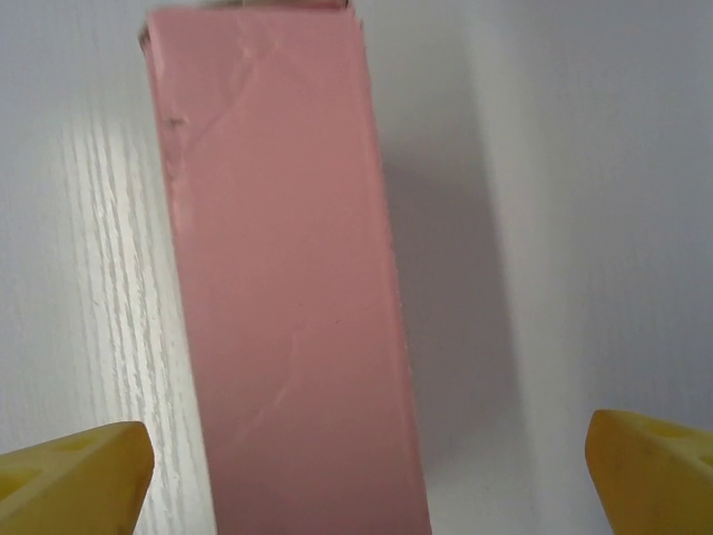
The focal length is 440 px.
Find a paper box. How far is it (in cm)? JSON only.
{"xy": [291, 312], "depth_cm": 7.6}
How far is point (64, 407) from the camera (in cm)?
17.2
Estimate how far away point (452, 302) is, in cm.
18.3
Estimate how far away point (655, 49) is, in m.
0.190
